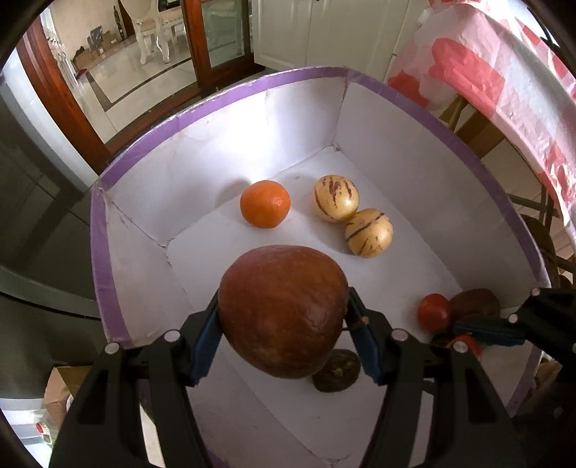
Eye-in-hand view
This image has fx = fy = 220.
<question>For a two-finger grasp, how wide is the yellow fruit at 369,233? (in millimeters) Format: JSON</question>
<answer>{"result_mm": 44}</answer>
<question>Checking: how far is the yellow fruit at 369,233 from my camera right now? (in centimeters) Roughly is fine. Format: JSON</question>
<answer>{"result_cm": 18}</answer>
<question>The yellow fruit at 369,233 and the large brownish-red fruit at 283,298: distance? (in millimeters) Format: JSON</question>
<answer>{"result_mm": 125}</answer>
